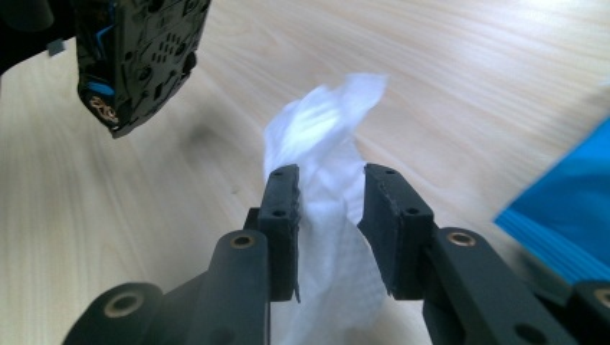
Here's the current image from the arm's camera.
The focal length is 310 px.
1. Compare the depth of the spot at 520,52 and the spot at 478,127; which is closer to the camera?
The spot at 478,127 is closer to the camera.
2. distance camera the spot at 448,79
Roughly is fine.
Estimated at 20 cm.
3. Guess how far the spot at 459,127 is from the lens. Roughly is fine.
Around 18 cm.
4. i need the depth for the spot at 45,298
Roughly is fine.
Somewhere near 17 cm.
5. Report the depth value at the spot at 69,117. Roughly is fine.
Depth: 29 cm.
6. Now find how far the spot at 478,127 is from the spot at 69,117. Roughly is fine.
Approximately 34 cm.
